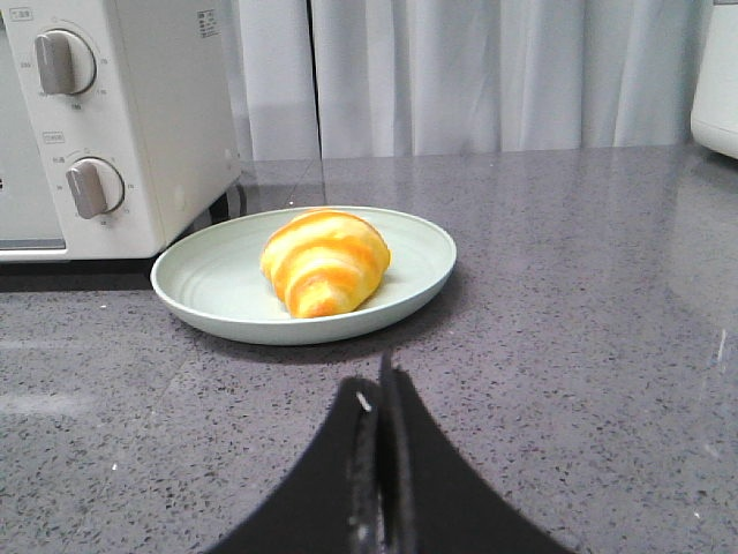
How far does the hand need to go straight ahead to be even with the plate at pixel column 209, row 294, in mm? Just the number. 244
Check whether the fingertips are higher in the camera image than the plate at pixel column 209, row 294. no
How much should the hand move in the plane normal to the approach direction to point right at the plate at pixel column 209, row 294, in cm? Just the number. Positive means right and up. (-10.7, -7.9)
